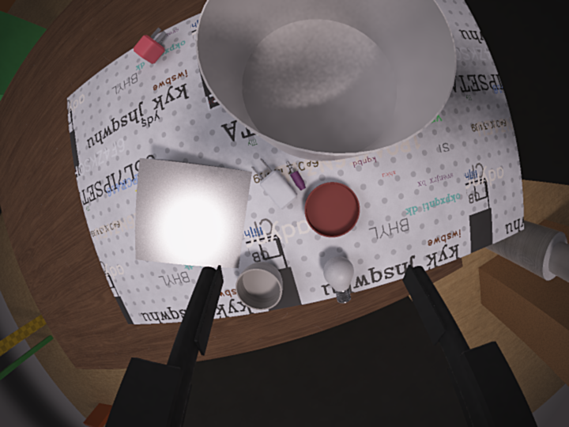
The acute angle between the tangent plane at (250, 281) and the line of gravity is 90°.
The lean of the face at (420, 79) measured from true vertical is 1°.
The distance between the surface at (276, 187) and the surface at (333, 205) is 7 centimeters.
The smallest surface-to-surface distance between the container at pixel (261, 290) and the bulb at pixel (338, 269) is 5 centimeters.
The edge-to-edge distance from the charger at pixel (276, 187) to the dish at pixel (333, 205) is 1 centimeter.
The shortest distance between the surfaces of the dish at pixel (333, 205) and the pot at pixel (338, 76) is 2 centimeters.
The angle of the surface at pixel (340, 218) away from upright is 90°.
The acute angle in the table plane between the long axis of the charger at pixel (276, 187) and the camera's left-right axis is 50°.
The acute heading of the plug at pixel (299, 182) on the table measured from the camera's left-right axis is 60°.
